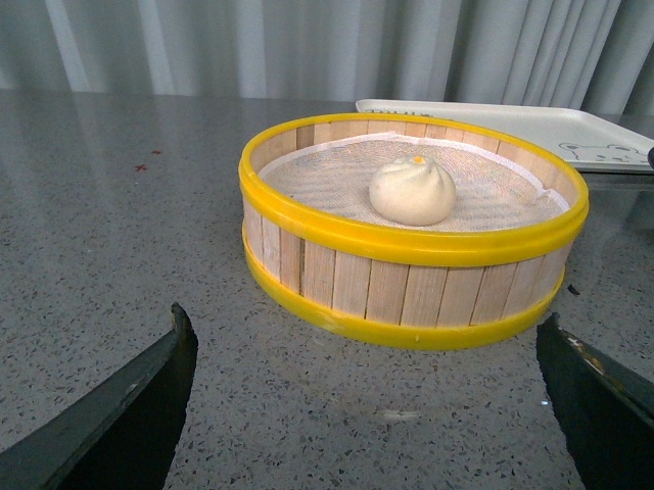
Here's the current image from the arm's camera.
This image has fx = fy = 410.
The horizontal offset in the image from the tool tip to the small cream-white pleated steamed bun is 0.044 meters right.
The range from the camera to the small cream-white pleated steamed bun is 0.252 meters.
